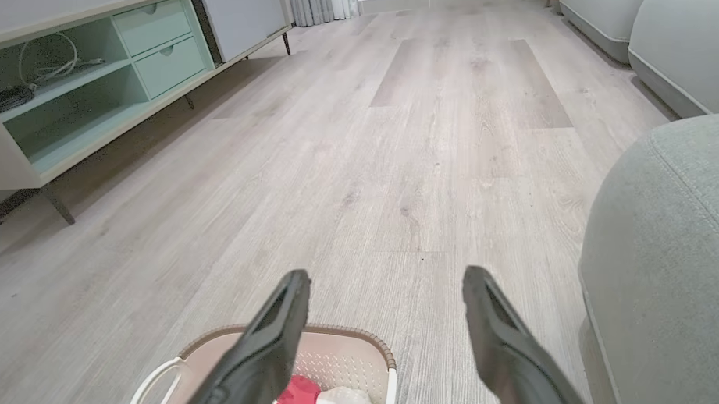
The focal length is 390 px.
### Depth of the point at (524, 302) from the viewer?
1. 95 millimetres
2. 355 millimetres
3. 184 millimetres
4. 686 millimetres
4.

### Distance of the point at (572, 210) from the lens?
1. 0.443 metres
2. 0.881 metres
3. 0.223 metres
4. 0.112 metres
2.

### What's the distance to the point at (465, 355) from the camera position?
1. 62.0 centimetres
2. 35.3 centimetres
1.

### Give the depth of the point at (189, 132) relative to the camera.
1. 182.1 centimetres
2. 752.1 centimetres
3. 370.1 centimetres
1.

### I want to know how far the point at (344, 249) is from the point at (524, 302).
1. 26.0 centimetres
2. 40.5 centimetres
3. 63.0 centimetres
2.

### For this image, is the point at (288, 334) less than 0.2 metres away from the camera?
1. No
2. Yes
2.

